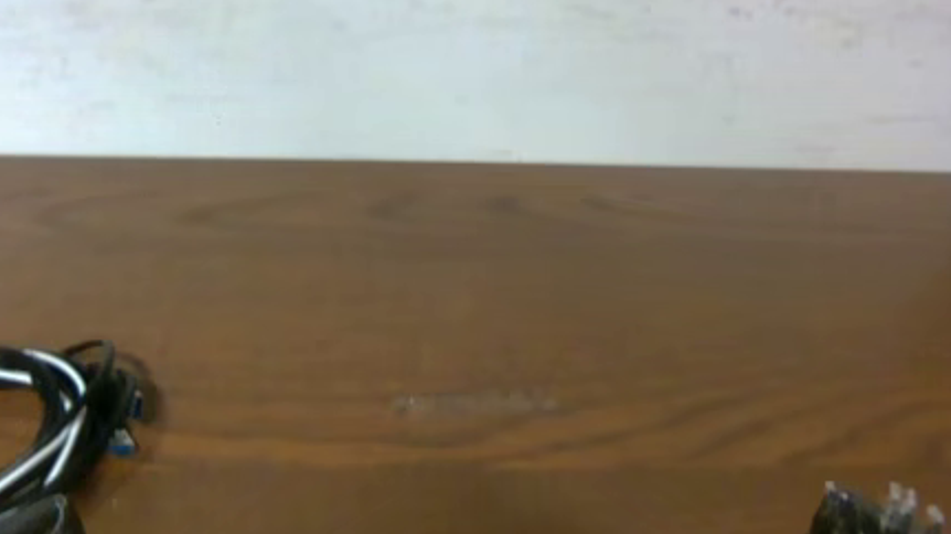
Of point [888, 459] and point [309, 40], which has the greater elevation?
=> Point [309, 40].
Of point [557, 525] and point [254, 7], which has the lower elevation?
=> Point [557, 525].
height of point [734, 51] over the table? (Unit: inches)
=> 3.9 inches.
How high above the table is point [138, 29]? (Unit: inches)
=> 4.1 inches.
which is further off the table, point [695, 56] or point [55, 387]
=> Point [695, 56].
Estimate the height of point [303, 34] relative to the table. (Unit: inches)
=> 4.0 inches.
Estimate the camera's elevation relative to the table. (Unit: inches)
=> 9.8 inches.
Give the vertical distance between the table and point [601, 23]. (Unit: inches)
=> 4.6 inches.
